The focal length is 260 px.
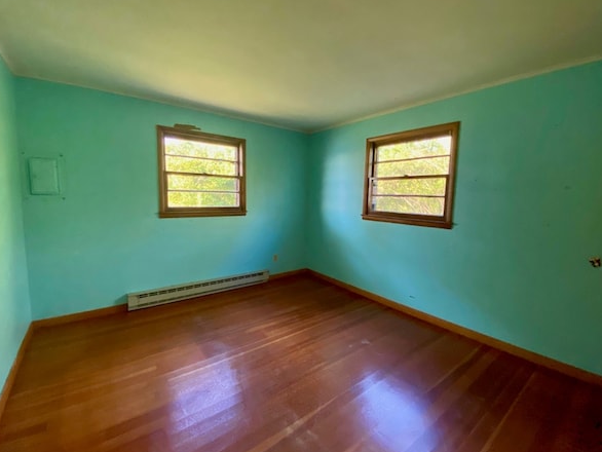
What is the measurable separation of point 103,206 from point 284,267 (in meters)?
2.58

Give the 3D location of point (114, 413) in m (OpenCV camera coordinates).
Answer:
(-1.15, 1.15, 1.61)

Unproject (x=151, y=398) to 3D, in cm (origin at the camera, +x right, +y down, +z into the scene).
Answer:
(-99, 114, 175)

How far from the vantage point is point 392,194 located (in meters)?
3.25

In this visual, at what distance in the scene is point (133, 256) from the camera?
2.96 metres

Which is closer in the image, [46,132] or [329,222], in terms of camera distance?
[46,132]

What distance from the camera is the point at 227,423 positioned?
1.57 metres

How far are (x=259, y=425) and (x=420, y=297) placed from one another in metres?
2.20

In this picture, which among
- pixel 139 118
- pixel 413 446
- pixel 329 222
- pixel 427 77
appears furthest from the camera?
pixel 329 222

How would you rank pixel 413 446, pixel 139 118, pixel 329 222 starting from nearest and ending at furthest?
1. pixel 413 446
2. pixel 139 118
3. pixel 329 222

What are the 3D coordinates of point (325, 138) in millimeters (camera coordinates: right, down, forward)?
(370, -1363, 4048)

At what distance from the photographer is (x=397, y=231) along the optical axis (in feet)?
10.5

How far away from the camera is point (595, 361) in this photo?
6.63 feet

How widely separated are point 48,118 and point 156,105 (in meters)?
0.97

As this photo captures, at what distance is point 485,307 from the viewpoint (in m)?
2.55

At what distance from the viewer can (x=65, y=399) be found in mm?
1705

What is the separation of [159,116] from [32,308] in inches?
91.2

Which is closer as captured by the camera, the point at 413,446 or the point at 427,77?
the point at 413,446

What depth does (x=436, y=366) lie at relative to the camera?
218 cm

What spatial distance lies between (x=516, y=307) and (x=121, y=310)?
397 centimetres

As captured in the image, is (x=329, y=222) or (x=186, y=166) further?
(x=329, y=222)

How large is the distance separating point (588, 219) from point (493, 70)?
1.35 metres

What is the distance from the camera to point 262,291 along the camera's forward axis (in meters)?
3.73
